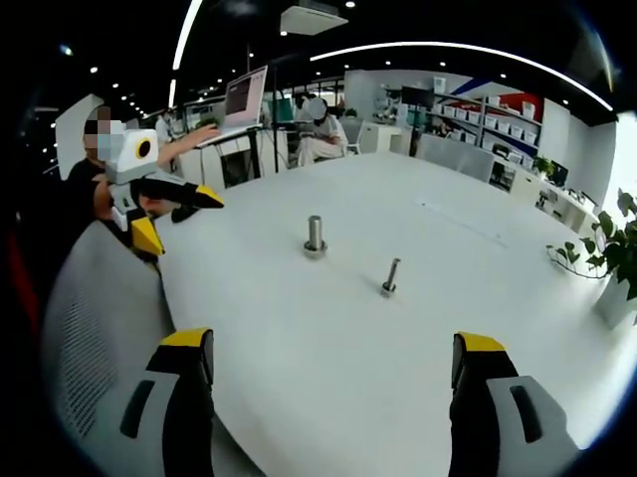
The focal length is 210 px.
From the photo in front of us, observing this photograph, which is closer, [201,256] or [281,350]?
[281,350]

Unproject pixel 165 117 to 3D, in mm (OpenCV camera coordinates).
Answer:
(-2586, -2023, 2209)

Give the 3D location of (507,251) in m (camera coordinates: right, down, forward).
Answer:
(0.400, 0.020, 0.339)

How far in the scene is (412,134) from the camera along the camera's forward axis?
307.0 centimetres

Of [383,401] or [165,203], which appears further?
[165,203]

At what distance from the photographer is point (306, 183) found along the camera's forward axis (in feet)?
2.008

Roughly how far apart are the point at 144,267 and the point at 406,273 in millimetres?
432

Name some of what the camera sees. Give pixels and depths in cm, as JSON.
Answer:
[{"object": "small bolt", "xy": [390, 276], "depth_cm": 25.2}, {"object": "large bolt", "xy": [315, 237], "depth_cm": 31.2}]

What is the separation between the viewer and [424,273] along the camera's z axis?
299 millimetres

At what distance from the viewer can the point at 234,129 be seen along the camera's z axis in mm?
631

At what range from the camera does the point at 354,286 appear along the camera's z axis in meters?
0.282

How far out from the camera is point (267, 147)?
211.6cm

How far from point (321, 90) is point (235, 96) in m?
4.577

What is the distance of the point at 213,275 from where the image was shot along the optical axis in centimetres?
29.2

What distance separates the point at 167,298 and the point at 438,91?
477.3cm

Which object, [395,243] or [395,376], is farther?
[395,243]

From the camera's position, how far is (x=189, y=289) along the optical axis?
0.265 meters

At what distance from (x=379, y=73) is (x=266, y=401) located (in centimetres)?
521.9
